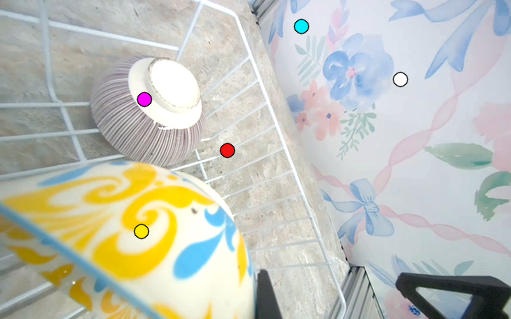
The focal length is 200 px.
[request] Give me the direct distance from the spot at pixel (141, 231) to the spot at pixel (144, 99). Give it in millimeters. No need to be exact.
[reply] Approximately 150 mm
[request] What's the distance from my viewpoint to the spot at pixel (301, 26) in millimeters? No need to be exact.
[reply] Approximately 530 mm
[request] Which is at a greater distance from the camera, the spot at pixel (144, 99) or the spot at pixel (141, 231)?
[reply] The spot at pixel (144, 99)
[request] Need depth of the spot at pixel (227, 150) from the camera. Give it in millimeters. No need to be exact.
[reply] Approximately 307 mm
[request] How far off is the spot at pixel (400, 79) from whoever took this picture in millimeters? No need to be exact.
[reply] Approximately 424 mm
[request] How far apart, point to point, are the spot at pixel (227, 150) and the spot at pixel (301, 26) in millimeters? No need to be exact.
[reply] Approximately 414 mm
